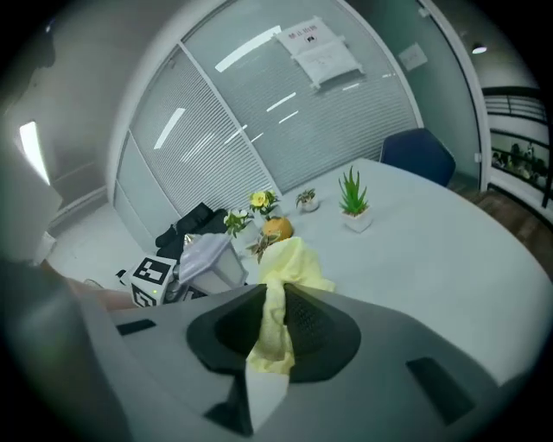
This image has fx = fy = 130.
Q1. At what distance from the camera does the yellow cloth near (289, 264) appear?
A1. Around 118 mm.

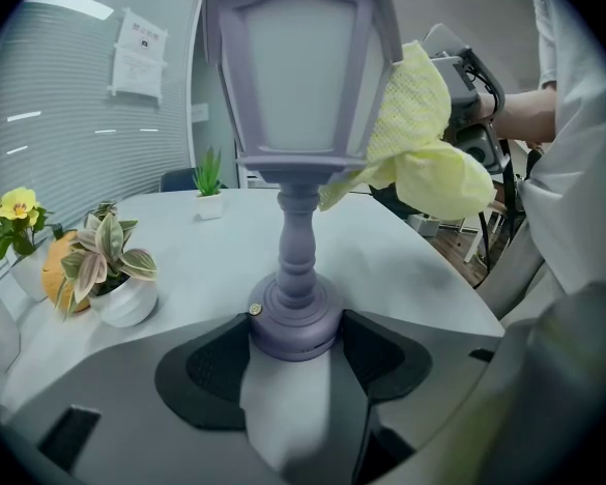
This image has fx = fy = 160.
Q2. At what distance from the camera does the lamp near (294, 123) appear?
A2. Around 35 mm.

